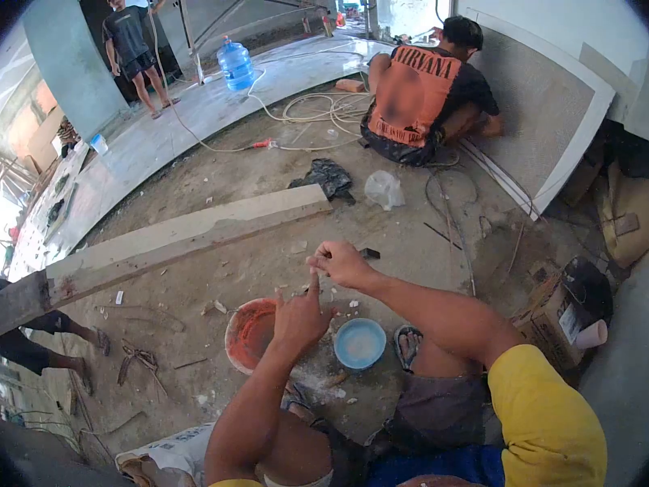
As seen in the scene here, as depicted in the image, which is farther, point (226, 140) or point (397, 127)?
point (226, 140)

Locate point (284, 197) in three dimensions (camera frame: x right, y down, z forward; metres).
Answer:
(-0.152, -0.175, 0.935)

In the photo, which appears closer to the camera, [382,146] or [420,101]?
[420,101]

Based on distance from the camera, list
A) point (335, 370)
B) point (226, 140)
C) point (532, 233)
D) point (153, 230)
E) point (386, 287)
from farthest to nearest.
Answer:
point (226, 140)
point (532, 233)
point (335, 370)
point (153, 230)
point (386, 287)

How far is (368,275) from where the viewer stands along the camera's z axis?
388 mm

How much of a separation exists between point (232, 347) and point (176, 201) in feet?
3.30

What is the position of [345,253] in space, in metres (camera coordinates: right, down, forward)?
(0.035, 0.017, 0.418)

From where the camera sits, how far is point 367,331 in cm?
77.8

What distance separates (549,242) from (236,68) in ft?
8.35

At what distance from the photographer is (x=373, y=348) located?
76.4cm

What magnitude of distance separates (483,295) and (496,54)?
1.03 metres

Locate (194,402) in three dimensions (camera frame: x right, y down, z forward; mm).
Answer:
(-533, 642, 755)

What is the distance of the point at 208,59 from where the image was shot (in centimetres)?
256.2

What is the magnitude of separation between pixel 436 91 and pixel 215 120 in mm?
1590

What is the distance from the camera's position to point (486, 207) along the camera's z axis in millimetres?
977

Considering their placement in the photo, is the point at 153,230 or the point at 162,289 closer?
the point at 153,230

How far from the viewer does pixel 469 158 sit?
113.8 cm

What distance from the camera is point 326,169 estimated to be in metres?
1.20

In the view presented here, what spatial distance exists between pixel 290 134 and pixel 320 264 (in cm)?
121.5

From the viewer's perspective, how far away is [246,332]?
0.80 metres

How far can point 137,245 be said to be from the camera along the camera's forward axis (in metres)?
0.61

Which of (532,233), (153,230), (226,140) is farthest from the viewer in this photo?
(226,140)

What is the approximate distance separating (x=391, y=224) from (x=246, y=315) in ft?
2.23
